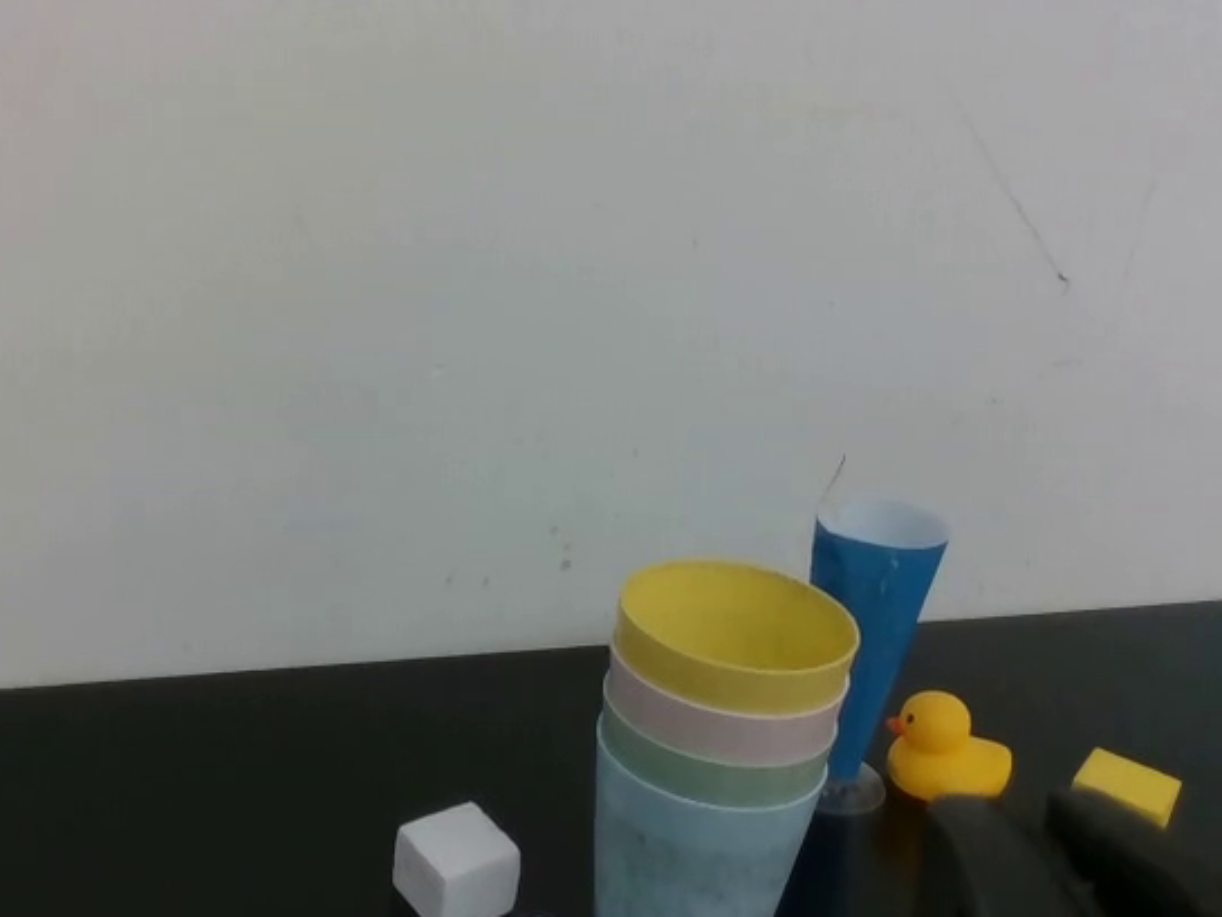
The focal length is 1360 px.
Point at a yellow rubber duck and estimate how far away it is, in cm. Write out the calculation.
Pixel: (936, 761)
Endpoints: (892, 746), (997, 742)
Apparent size = √((997 − 892)² + (746 − 742)²) = 105 px
Physical size ≈ 4.9 cm
Depth = focal length × physical size ÷ apparent size = 1360 × 4.9 ÷ 105 = 63.5 cm
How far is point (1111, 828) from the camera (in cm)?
10.5
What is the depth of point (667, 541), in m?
0.733
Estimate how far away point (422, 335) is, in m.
0.633
